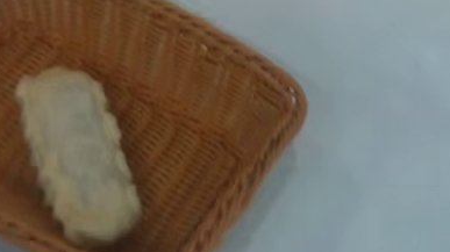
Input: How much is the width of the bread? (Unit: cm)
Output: 6.0
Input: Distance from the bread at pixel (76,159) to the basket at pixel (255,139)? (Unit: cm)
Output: 13.0
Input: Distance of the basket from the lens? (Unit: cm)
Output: 53.1
